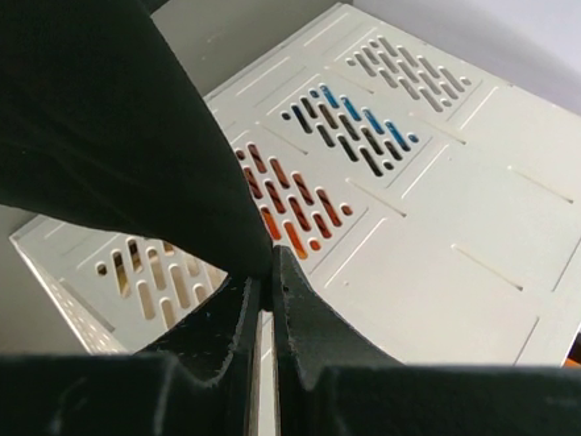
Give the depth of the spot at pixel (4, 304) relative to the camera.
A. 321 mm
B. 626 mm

A.

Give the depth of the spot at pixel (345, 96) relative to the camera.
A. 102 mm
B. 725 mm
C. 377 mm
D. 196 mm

C.

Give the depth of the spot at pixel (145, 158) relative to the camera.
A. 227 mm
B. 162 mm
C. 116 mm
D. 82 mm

B.

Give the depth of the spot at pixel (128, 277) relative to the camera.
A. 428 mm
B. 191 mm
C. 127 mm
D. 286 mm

D.

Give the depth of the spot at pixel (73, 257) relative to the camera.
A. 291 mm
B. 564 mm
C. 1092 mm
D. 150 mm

A.

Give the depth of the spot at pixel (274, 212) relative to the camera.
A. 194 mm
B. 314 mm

B.

